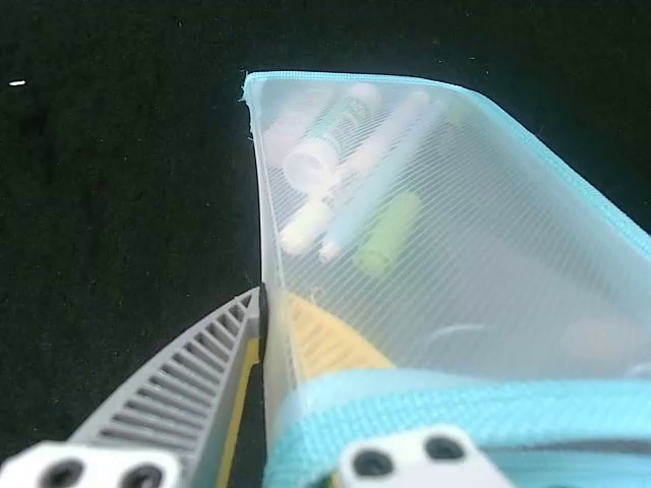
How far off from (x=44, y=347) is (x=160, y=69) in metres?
0.152

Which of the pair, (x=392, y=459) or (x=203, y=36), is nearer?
(x=392, y=459)

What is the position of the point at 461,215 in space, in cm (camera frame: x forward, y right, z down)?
(23.7, 7.5, -1.2)

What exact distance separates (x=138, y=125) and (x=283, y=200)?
0.087 metres

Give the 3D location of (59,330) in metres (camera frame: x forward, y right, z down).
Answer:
(0.229, -0.125, 0.046)

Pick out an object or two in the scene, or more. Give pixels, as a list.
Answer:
- mesh wall [478, 245]

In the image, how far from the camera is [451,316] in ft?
0.694

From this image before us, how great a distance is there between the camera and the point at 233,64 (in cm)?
24.8

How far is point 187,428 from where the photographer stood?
88mm

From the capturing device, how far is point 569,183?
238 mm

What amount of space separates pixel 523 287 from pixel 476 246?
28 mm

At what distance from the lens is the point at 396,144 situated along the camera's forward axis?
0.254m

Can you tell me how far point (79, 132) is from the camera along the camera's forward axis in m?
0.239

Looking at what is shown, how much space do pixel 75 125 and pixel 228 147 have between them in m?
0.079

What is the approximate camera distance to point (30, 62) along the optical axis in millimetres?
243

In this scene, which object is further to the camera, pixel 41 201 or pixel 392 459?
pixel 41 201

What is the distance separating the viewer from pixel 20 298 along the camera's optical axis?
0.230 meters
